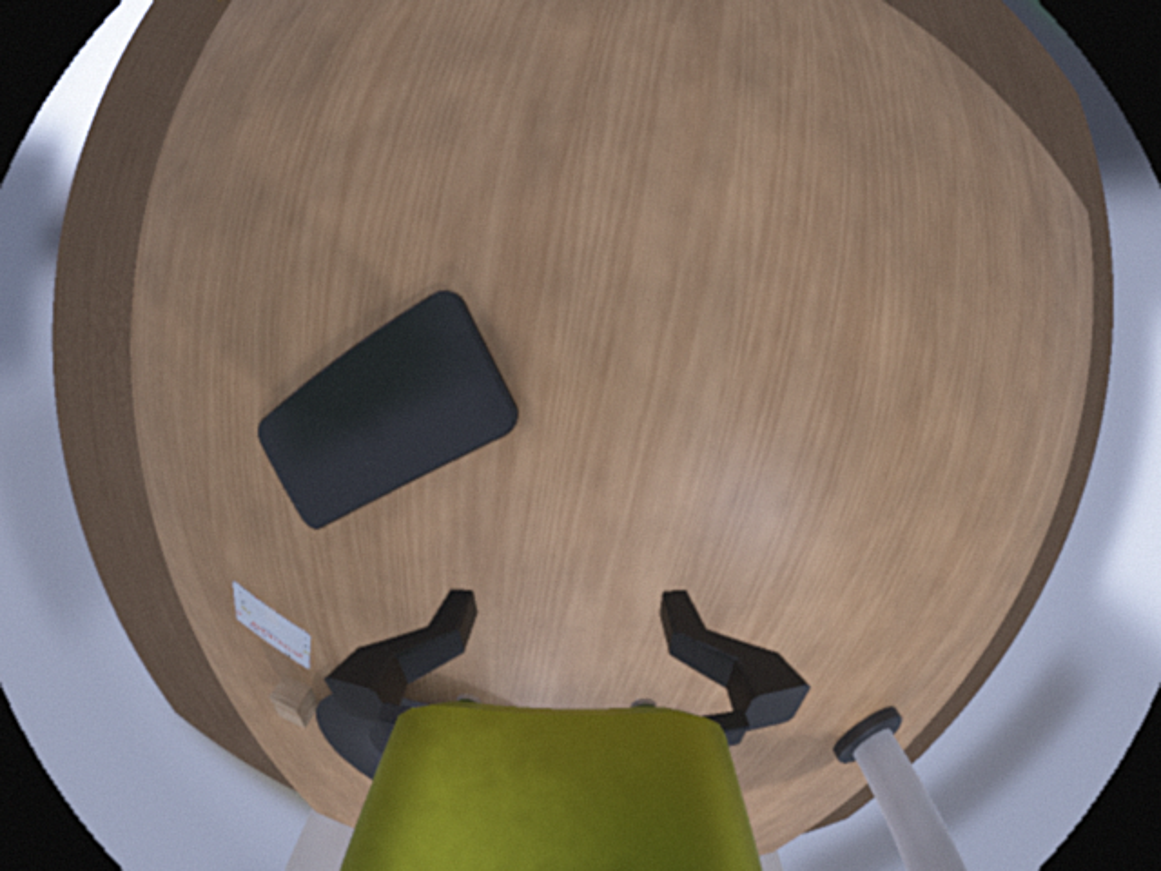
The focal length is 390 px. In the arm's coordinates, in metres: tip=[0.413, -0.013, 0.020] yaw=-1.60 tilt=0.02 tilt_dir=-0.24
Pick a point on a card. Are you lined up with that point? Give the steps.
Card: pixel (273, 626)
Where the gripper would land: (572, 503)
Error right in the image ≈ -0.255 m
Error up in the image ≈ -0.128 m
Image right, in the arm's axes = (cos(yaw), sin(yaw)) = (cos(-1.60), sin(-1.60)) = (-0.029, -1.000)
Image up, in the arm's axes = (-sin(yaw), cos(yaw)) = (1.000, -0.029)
Move = error right * image right + error up * image up = -0.255 * (-0.029, -1.000) + (-0.128) * (1.000, -0.029) = (-0.121, 0.259) m
Goal = tip + move = (0.413, -0.013) + (-0.121, 0.259) = (0.292, 0.246) m
Distance to move = sqrt((-0.121)^2 + 0.259^2) = 0.286 m
Lined up (within 0.02 m)? 0.286 >= 0.02, so no
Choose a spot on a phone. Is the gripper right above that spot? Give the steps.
Phone: pixel (389, 412)
Where the gripper would land: (572, 503)
Error right in the image ≈ -0.090 m
Error up in the image ≈ 0.050 m
Image right, in the arm's axes = (cos(yaw), sin(yaw)) = (cos(-1.60), sin(-1.60)) = (-0.029, -1.000)
Image up, in the arm's axes = (-sin(yaw), cos(yaw)) = (1.000, -0.029)
Move = error right * image right + error up * image up = -0.090 * (-0.029, -1.000) + 0.050 * (1.000, -0.029) = (0.053, 0.089) m
Goal = tip + move = (0.413, -0.013) + (0.053, 0.089) = (0.466, 0.076) m
Distance to move = sqrt(0.053^2 + 0.089^2) = 0.104 m
Lined up (within 0.02 m)? 0.104 >= 0.02, so no
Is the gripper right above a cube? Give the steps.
Cube: pixel (294, 701)
Where the gripper would land: (572, 503)
Error right in the image ≈ -0.254 m
Error up in the image ≈ -0.203 m
Image right, in the arm's axes = (cos(yaw), sin(yaw)) = (cos(-1.60), sin(-1.60)) = (-0.029, -1.000)
Image up, in the arm's axes = (-sin(yaw), cos(yaw)) = (1.000, -0.029)
Move = error right * image right + error up * image up = -0.254 * (-0.029, -1.000) + (-0.203) * (1.000, -0.029) = (-0.196, 0.260) m
Goal = tip + move = (0.413, -0.013) + (-0.196, 0.260) = (0.217, 0.247) m
Distance to move = sqrt((-0.196)^2 + 0.260^2) = 0.326 m
Lined up (within 0.02 m)? 0.326 >= 0.02, so no
